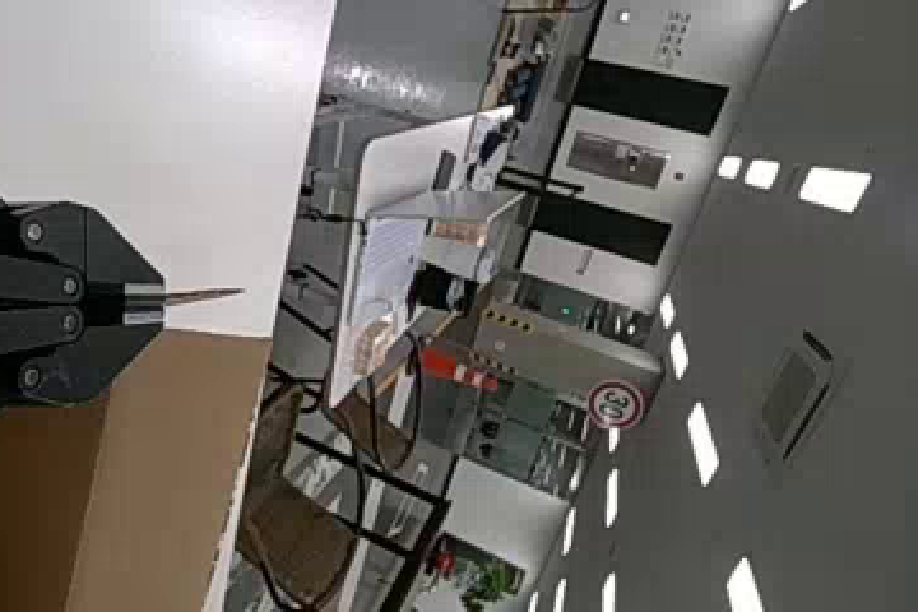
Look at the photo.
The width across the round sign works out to 1.4 ft.
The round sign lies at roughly 15.6 ft from the camera.
